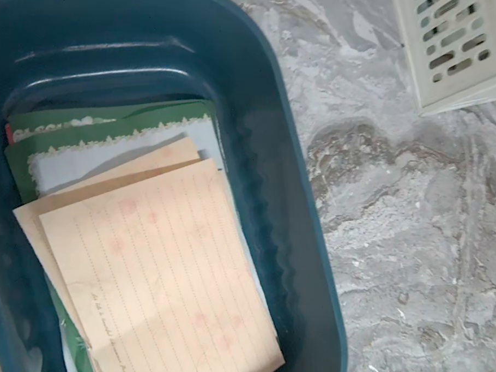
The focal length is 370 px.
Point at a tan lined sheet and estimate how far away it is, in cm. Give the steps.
Location: (145, 244)
Opposite edges: (89, 340), (253, 281)
Size in pixels = √((253 - 89)² + (340 - 281)²) = 174 px
True size ≈ 10.6 cm
Depth = focal length · true size / size in pixels = 370 · 10.6 / 174 = 22.5 cm
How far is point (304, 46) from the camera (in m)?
0.298
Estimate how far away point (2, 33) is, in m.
0.168
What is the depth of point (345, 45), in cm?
31.8
